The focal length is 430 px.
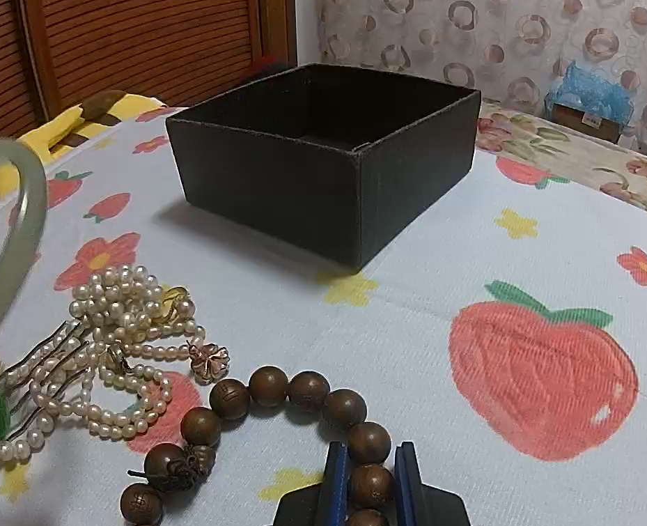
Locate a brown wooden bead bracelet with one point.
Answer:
(303, 392)

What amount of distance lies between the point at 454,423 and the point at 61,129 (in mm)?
745

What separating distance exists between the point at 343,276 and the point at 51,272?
6.94 inches

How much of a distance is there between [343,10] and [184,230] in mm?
2201

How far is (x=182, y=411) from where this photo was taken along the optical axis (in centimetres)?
14.1

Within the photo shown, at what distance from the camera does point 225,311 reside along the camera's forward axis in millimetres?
179

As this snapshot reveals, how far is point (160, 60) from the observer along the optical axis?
0.977 meters

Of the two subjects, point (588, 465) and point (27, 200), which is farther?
point (588, 465)

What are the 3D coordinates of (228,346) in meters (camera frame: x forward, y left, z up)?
(0.163, 0.038, -0.032)

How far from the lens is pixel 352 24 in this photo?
6.590 ft

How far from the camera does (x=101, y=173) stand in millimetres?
327

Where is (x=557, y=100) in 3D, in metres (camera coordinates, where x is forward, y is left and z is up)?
(1.577, -0.968, 0.760)

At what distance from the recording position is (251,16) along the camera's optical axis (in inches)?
46.44

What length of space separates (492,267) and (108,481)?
182mm

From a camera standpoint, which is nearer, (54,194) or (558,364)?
(558,364)

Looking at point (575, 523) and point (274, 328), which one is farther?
point (274, 328)

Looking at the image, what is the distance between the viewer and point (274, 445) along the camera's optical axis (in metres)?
0.128

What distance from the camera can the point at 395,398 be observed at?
13.8 centimetres
